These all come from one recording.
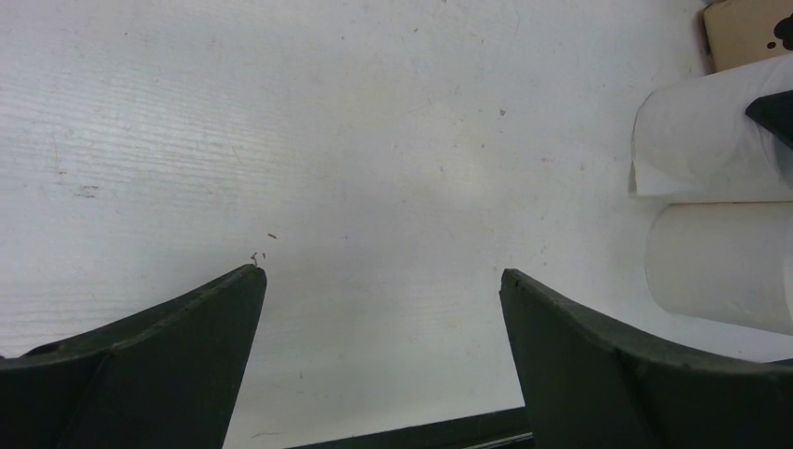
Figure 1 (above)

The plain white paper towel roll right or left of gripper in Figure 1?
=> Right.
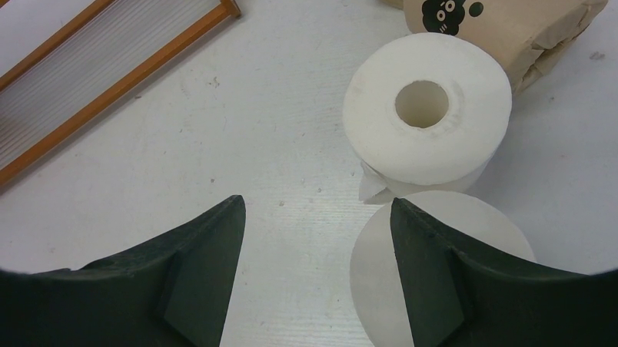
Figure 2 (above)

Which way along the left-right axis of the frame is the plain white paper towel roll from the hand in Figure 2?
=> Right.
